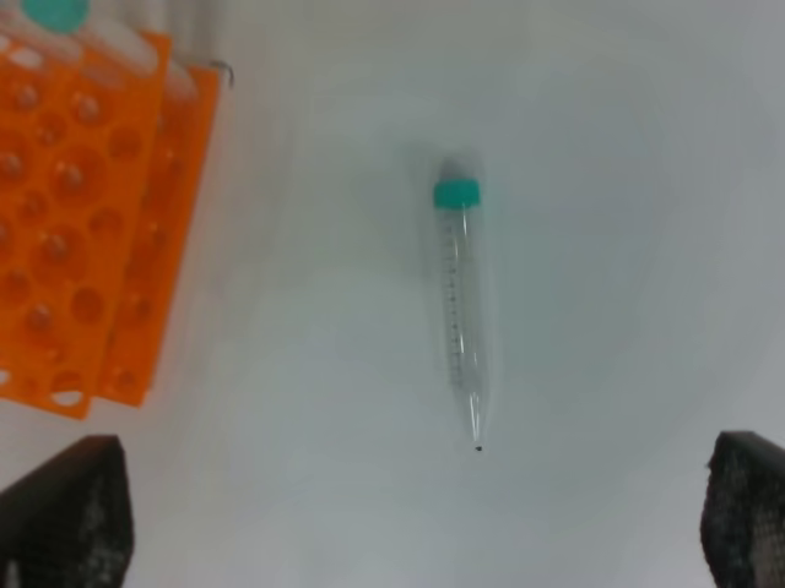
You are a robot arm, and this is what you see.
Input: The rack seen at (74, 221) gets reached by a sideways scan starting at the image centre if the scan goes which way, right or left?
Output: Left.
Input: The rack seen at (74, 221) should sit in the middle of the final image. Adding canvas is not allowed, only trimming: which side, left or right?
Output: Right.
